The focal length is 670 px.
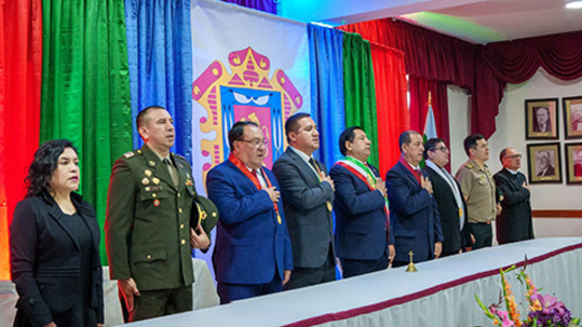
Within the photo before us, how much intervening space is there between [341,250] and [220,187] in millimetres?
1109

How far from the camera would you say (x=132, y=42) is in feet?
13.5

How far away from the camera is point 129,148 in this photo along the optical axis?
157 inches

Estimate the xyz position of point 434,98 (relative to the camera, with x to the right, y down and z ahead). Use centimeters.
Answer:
(168, -76, 781)

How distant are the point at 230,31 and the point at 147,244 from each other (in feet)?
7.73

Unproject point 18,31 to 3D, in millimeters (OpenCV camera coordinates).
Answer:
(-1426, -691, 3546)

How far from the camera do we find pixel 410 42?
7.22 m

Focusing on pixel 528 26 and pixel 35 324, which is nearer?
pixel 35 324

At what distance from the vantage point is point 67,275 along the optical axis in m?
2.57

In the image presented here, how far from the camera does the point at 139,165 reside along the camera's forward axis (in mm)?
2865

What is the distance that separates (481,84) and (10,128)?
6.31 metres

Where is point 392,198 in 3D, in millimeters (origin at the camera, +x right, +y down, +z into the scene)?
(672, 229, 4423)

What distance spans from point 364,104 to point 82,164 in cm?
304

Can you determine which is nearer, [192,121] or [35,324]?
[35,324]

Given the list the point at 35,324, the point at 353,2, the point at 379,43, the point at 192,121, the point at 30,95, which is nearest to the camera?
the point at 35,324

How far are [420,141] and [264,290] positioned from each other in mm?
1795

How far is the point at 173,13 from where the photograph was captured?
14.5 ft

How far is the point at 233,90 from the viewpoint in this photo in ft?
15.9

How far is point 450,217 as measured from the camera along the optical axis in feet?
16.0

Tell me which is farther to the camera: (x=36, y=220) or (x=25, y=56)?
(x=25, y=56)

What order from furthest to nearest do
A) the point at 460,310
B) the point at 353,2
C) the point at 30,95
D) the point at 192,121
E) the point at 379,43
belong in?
the point at 379,43 > the point at 353,2 > the point at 192,121 > the point at 30,95 > the point at 460,310

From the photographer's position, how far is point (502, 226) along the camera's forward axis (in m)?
5.90

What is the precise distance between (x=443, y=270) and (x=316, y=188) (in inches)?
30.5
